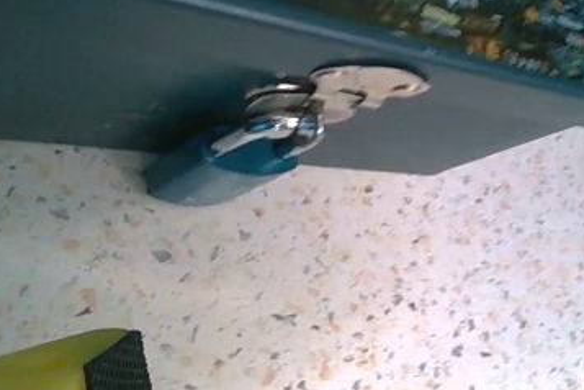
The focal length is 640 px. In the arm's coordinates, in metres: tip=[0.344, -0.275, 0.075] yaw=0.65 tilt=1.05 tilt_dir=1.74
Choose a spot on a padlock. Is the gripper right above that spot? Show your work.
Padlock: at (228, 161)
Going straight down, the gripper lands at: (186, 376)
Offset right in the image ~ -0.010 m, after correcting for the viewing angle (in raw pixels, the point is right of the landing spot)
Offset up in the image ~ 0.039 m
Image right, in the arm's axes = (cos(yaw), sin(yaw)) = (cos(0.65), sin(0.65)) = (0.796, 0.605)
Image up, in the arm's axes = (-sin(yaw), cos(yaw)) = (-0.605, 0.796)
Move = offset right * image right + offset up * image up = -0.010 * (0.796, 0.605) + 0.039 * (-0.605, 0.796) = (-0.032, 0.025) m
Target = tip + move = (0.344, -0.275) + (-0.032, 0.025) = (0.312, -0.250) m
Distance to move = sqrt((-0.032)**2 + 0.025**2) = 0.041 m
Lined up (within 0.02 m)? 0.041 >= 0.02, so no
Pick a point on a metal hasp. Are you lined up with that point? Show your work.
Metal hasp: at (352, 82)
Going straight down, the gripper lands at: (186, 376)
Offset right in the image ~ -0.004 m
Offset up in the image ~ 0.044 m
Image right, in the arm's axes = (cos(yaw), sin(yaw)) = (cos(0.65), sin(0.65)) = (0.796, 0.605)
Image up, in the arm's axes = (-sin(yaw), cos(yaw)) = (-0.605, 0.796)
Move = offset right * image right + offset up * image up = -0.004 * (0.796, 0.605) + 0.044 * (-0.605, 0.796) = (-0.030, 0.033) m
Target = tip + move = (0.344, -0.275) + (-0.030, 0.033) = (0.314, -0.242) m
Distance to move = sqrt((-0.030)**2 + 0.033**2) = 0.045 m
Lined up (within 0.02 m)? 0.045 >= 0.02, so no
